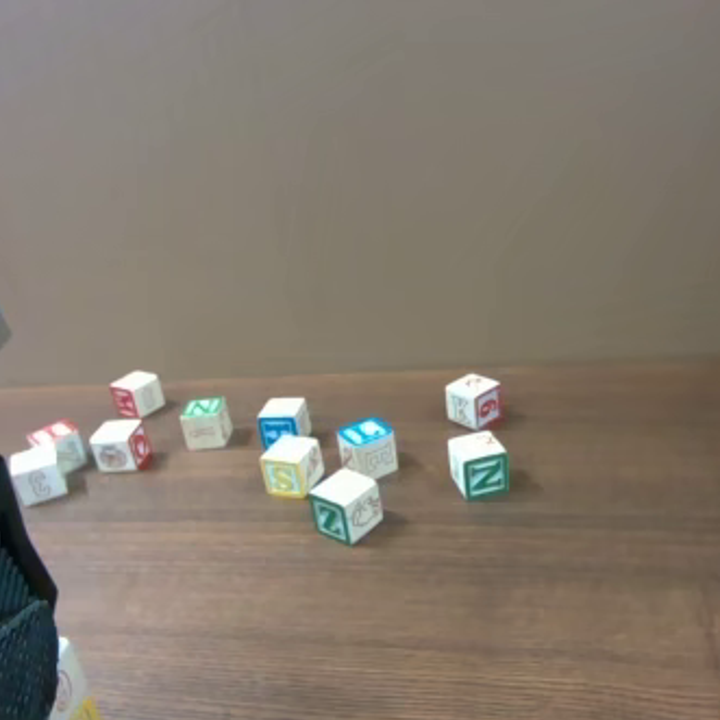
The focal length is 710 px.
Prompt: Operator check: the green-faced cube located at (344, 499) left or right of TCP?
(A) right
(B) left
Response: (B)

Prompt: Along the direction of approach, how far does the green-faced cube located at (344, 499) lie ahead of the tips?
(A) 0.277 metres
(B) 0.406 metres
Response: (A)

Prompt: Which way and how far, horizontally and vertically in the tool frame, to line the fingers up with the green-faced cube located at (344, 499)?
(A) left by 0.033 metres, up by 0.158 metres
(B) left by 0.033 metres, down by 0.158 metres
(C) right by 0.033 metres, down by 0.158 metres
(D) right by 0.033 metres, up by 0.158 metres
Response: (B)

